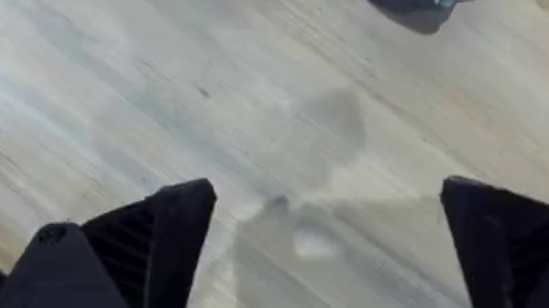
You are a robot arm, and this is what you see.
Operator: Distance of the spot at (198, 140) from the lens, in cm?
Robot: It's roughly 39.2 cm from the lens.
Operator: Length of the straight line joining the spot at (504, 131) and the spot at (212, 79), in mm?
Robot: Roughly 227 mm.
